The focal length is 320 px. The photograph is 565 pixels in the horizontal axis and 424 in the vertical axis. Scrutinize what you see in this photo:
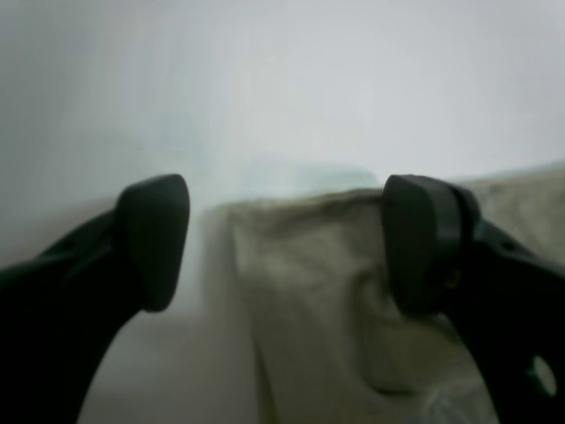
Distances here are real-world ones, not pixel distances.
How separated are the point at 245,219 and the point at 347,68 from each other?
0.250ft

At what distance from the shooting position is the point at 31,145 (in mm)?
154

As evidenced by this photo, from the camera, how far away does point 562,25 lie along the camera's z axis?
4.81 inches

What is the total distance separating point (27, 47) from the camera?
165 mm

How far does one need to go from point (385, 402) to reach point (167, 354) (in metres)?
0.08

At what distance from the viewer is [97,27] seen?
16.0 cm

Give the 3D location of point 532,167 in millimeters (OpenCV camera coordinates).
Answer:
(93, -17, 115)

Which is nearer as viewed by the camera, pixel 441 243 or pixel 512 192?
pixel 441 243

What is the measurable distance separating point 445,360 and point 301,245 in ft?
0.20

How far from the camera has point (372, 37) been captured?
0.14 meters

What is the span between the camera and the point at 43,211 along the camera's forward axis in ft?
0.48

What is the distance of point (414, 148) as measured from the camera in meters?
0.12

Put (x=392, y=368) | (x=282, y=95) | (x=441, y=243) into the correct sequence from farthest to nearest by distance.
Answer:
1. (x=282, y=95)
2. (x=392, y=368)
3. (x=441, y=243)

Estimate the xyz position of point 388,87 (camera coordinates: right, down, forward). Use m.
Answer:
(0.043, -0.051, 0.129)

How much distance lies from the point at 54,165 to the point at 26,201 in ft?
0.07

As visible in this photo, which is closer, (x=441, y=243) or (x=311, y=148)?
(x=441, y=243)

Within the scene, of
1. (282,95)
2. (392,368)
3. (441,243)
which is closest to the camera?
(441,243)

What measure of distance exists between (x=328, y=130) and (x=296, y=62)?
35mm

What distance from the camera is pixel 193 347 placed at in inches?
4.85

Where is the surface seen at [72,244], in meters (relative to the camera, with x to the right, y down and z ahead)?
(-0.047, 0.007, 0.074)

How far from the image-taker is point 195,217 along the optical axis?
0.13 m

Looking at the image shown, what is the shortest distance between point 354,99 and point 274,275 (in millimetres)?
78
